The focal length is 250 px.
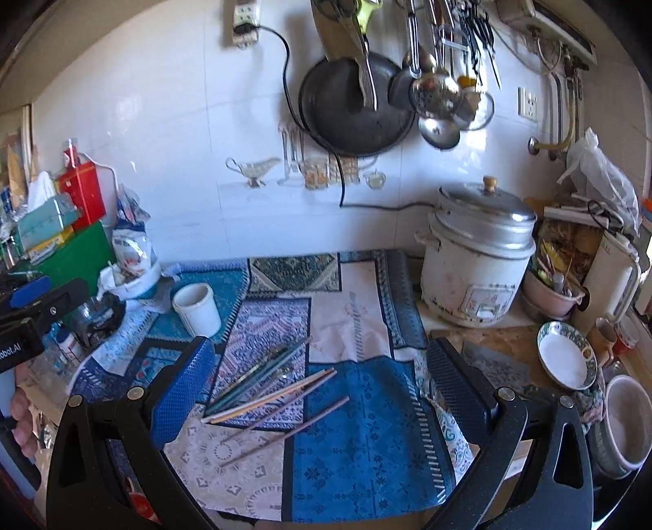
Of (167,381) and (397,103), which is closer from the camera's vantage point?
(167,381)

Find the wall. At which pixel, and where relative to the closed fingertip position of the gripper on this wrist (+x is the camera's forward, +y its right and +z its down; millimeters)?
[265,102], offset (326, -119, -405)

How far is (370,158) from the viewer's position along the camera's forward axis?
52.7 cm

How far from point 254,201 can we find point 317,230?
0.175 m

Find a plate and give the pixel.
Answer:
[567,355]

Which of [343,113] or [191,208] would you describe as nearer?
[343,113]

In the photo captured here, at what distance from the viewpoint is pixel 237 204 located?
588 millimetres

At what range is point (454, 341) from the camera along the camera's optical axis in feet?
1.438

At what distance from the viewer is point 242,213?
1.974 ft

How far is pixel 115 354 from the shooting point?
0.431 m

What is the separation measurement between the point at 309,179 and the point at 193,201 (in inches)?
12.01

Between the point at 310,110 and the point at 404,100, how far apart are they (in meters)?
0.188

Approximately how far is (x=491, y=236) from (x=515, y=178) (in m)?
0.362

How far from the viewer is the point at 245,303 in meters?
0.599

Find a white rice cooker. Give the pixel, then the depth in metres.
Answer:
(475, 261), 0.390 metres

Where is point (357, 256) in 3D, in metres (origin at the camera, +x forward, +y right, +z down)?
(0.655, 0.102, -0.034)

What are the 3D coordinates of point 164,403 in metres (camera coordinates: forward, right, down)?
(0.067, -0.055, 0.047)

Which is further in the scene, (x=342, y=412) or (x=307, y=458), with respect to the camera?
(x=342, y=412)

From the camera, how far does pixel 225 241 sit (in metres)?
0.644

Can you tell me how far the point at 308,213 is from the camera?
60.3 centimetres
